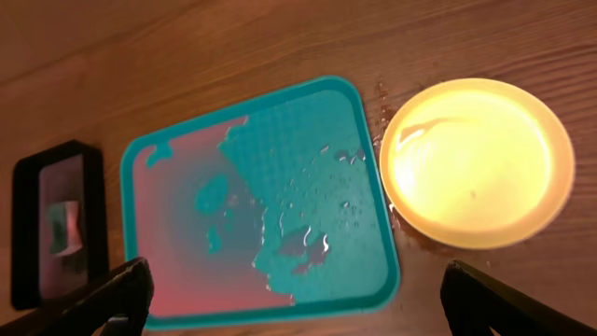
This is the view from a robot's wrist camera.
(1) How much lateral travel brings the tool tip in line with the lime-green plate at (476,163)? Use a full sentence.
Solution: Seen from the wrist camera, the lime-green plate at (476,163) is offset from the fingertips by 20.3 cm to the right.
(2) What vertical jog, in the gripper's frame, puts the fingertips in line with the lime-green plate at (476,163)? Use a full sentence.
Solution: The up/down offset of the lime-green plate at (476,163) from the tool axis, in gripper coordinates, is 6.8 cm down.
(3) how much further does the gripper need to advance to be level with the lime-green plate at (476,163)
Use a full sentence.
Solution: Moving straight along its axis, the tool tip reaches the level of the lime-green plate at (476,163) after 24.2 cm.
